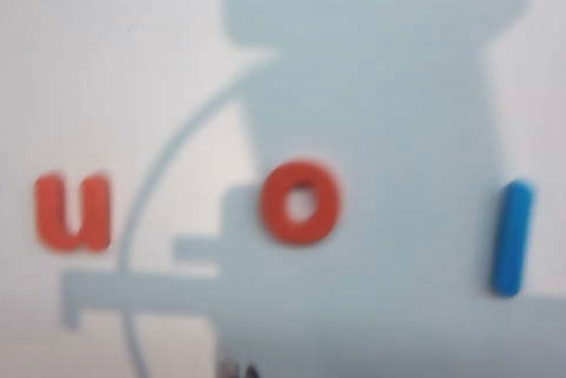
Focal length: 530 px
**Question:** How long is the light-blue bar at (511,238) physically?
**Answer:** approximately 34 millimetres

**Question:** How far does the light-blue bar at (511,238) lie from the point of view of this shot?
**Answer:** approximately 152 millimetres

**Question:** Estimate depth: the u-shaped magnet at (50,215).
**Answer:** approximately 166 millimetres

